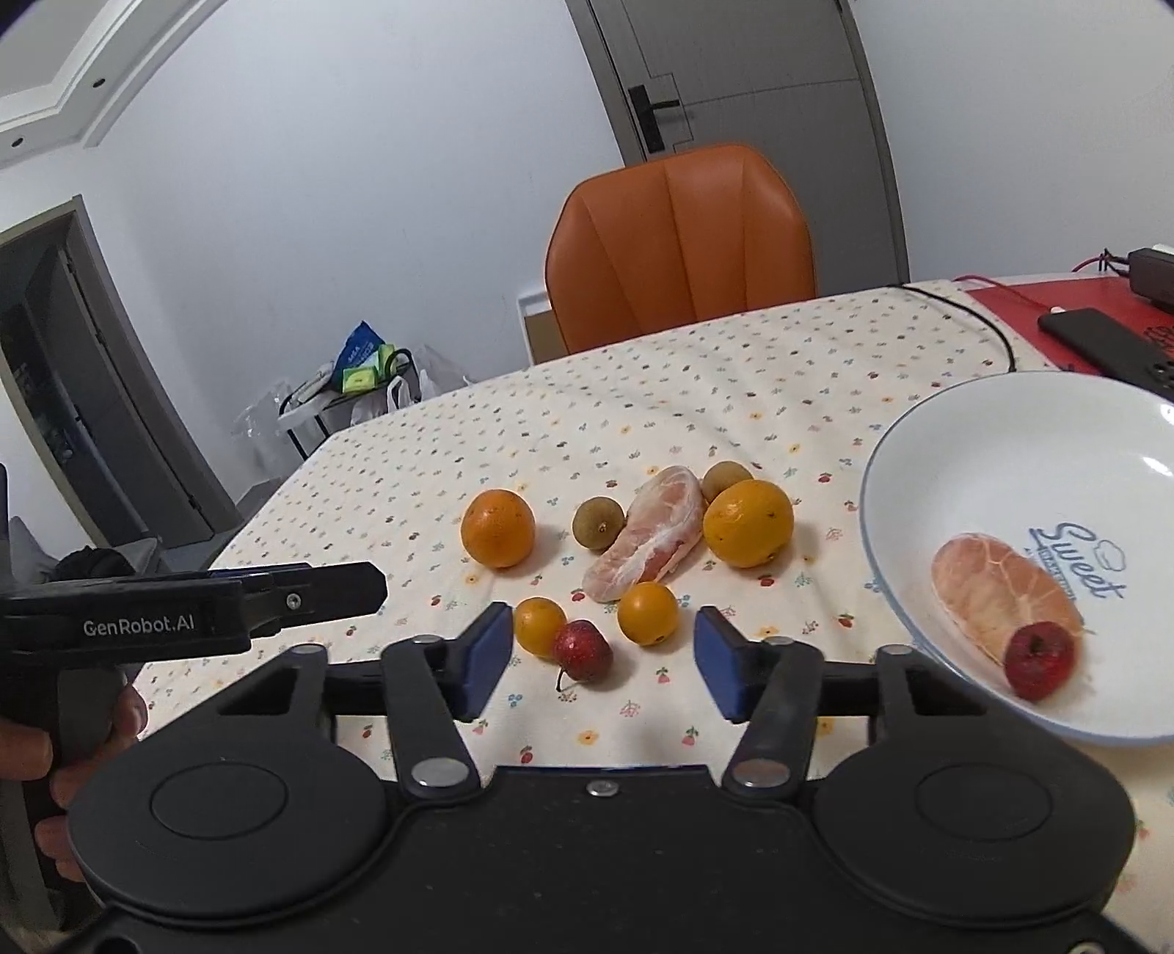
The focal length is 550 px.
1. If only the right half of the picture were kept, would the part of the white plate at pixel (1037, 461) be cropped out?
No
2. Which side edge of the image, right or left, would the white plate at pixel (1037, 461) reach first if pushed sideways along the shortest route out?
Right
